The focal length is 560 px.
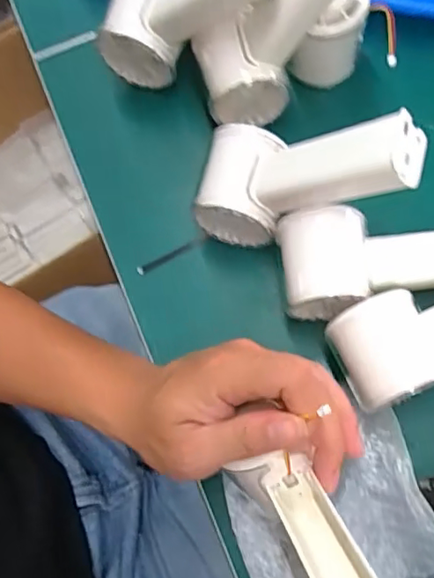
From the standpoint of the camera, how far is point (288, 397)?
0.850 ft

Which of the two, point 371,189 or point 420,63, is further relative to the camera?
point 420,63

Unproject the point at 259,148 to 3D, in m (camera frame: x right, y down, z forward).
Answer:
(0.027, -0.086, 0.359)

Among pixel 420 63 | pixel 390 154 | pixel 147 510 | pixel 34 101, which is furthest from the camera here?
pixel 34 101

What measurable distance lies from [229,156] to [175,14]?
0.096 m

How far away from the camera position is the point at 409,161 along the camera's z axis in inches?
11.30

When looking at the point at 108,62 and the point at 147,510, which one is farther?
the point at 147,510

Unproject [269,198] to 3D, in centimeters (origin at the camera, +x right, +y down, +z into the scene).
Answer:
(3.3, -5.4, 34.6)

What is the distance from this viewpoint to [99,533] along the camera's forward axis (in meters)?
0.464

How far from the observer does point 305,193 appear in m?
0.330

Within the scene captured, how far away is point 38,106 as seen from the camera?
95.0 cm

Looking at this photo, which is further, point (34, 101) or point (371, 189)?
point (34, 101)

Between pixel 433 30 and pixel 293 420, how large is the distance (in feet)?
1.078

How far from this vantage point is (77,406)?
336 mm

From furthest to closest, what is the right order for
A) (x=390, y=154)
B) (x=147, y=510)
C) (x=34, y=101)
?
(x=34, y=101), (x=147, y=510), (x=390, y=154)

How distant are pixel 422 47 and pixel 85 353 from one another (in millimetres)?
327

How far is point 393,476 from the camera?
1.050 ft

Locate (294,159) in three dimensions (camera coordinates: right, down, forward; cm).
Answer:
(4.7, -7.5, 34.0)

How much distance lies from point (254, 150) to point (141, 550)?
0.352 meters

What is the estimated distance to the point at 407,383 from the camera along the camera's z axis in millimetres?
302

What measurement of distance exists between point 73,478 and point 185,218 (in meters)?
0.228

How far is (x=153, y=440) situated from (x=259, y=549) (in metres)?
0.105

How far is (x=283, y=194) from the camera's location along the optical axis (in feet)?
1.114
